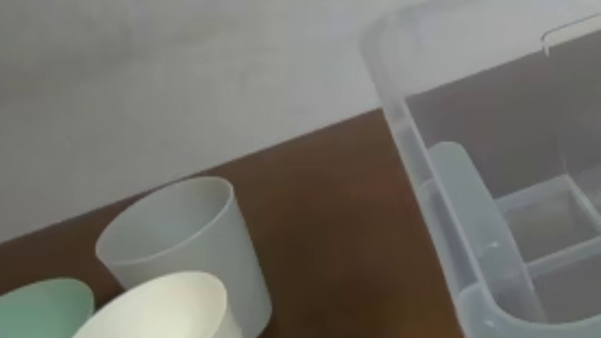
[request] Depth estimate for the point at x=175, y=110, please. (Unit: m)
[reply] The camera is 0.62 m from the point at x=175, y=110.
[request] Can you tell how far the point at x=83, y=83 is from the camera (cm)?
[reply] It's roughly 61 cm from the lens.
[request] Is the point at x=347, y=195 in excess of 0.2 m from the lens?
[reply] Yes.
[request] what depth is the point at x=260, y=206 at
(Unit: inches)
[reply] I'd estimate 22 in.
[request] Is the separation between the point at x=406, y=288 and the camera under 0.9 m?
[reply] Yes.
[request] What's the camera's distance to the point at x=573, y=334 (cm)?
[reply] It's roughly 14 cm from the lens.
